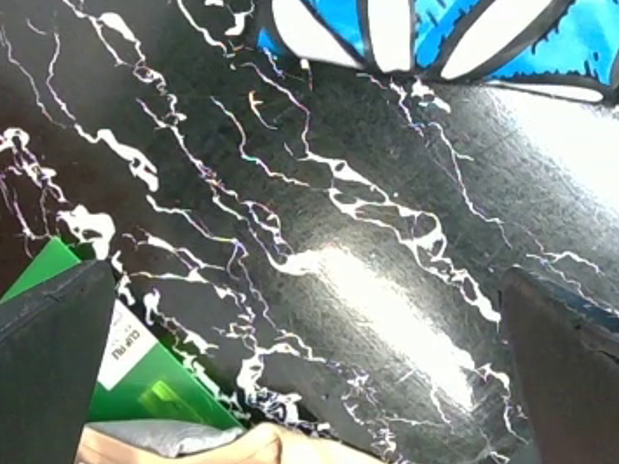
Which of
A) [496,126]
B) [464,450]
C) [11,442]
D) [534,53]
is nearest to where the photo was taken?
[11,442]

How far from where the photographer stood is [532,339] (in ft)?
0.429

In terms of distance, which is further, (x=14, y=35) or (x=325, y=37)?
(x=14, y=35)

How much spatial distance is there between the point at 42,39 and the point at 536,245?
33.4cm

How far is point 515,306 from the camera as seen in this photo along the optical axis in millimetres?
143

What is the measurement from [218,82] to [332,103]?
7.2 cm

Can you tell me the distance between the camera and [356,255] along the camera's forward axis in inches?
16.51

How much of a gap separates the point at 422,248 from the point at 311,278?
7.1cm

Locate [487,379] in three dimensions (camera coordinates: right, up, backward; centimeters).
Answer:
(10.8, -8.9, -41.9)

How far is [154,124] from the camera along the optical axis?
42.7 centimetres

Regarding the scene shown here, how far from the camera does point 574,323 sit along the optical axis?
11.1cm

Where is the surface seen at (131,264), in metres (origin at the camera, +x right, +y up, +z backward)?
(-0.115, -0.020, -0.442)

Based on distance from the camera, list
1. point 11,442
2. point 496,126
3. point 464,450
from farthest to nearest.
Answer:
point 464,450
point 496,126
point 11,442

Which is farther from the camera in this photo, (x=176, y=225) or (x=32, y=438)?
(x=176, y=225)

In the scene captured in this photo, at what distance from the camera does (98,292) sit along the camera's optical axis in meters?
0.140

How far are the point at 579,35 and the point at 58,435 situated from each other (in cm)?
32.1

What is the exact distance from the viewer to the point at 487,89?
0.393m

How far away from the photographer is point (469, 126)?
1.306ft

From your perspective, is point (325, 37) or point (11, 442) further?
point (325, 37)

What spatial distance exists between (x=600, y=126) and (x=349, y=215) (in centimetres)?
15.5

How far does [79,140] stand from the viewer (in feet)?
1.429

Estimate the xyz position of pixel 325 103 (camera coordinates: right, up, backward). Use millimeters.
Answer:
(9, 78, -409)

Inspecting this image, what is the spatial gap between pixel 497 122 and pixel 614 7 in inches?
3.51
